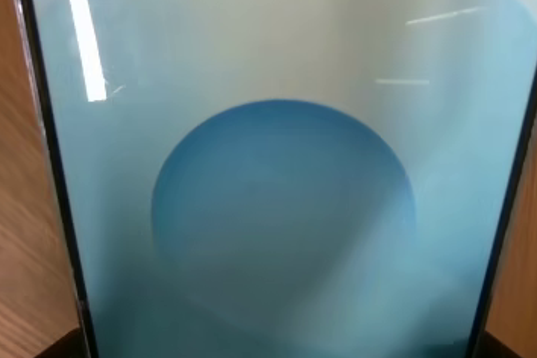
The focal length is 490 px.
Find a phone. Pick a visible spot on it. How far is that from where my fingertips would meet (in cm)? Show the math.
Where the fingertips would meet: pixel (279, 356), depth ≈ 9.5 cm
Phone: pixel (288, 53), depth ≈ 6.6 cm
Forward = object depth - fingertip depth = 6.6 - 9.5 = -2.9 cm
Right of the fingertips ≈ 0.2 cm
Down from the fingertips ≈ -5.1 cm
Distance = √(forward² + right² + down²) = √((-2.9)² + 0.2² + (-5.1)²) = 5.9 cm
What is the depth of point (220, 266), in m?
0.080
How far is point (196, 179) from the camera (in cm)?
7.4
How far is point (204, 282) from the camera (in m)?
0.082
